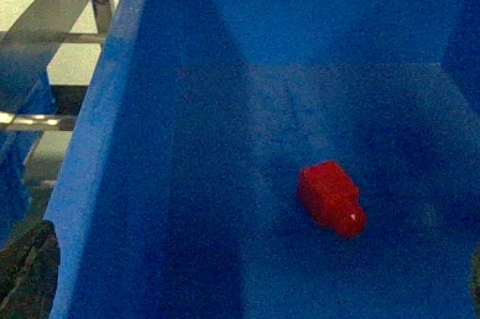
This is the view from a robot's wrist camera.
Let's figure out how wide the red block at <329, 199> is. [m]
0.043 m
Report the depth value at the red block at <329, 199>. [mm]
367 mm
